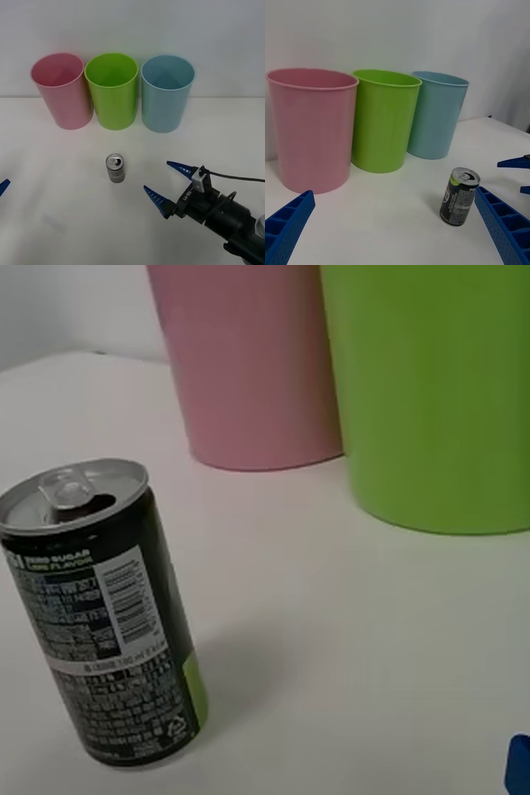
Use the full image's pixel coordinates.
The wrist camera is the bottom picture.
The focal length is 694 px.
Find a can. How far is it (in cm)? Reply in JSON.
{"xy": [108, 609], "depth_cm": 22.1}
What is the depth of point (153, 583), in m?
0.23
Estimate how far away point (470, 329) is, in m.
0.30
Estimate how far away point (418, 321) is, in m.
0.31
